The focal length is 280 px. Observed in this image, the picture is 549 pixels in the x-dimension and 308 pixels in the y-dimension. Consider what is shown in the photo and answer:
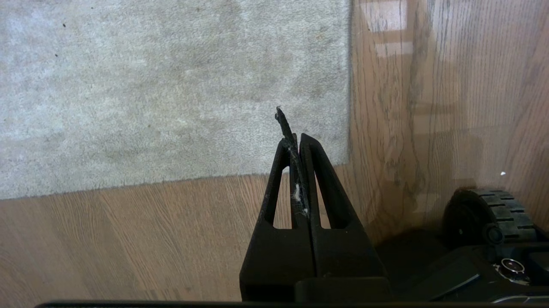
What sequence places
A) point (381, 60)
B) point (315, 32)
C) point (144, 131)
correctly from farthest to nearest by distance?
point (144, 131), point (381, 60), point (315, 32)

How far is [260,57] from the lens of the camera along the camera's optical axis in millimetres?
424

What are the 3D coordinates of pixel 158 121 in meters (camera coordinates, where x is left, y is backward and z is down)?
(0.195, -0.472, -0.058)

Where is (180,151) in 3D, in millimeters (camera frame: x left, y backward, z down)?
(163, -493, -6)

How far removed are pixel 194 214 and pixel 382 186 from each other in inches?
14.60

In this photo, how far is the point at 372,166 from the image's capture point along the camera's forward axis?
50.7 cm

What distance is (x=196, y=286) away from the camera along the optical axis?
63.7 cm

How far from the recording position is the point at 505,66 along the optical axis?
0.432m

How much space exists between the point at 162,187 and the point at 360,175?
1.233ft

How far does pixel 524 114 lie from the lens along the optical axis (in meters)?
0.462

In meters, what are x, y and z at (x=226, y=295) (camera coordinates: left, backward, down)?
(0.109, -0.647, 0.329)

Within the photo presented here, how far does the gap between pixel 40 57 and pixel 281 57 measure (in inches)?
14.90

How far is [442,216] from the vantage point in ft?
1.798

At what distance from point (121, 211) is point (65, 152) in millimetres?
150

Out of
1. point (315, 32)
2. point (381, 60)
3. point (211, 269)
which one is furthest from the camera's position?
point (211, 269)

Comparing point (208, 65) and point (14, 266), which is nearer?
point (208, 65)

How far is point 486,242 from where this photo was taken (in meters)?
0.426

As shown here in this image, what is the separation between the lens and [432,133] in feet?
1.570

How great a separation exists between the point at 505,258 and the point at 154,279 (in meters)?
0.653

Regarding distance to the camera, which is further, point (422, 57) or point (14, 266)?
point (14, 266)

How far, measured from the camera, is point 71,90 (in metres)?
0.456

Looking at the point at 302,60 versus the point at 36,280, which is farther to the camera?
the point at 36,280

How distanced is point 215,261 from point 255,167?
0.259m
